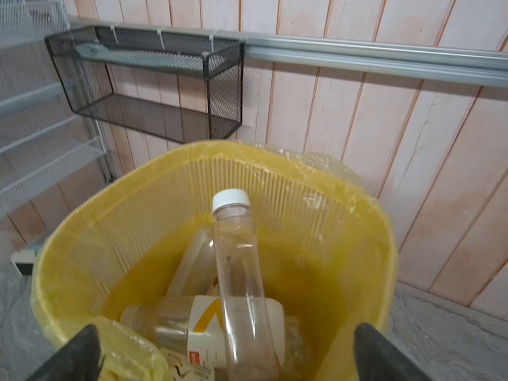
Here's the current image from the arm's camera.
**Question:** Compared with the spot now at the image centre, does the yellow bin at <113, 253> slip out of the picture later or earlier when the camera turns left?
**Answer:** Later.

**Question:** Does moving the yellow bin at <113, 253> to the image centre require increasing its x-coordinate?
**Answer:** Yes.

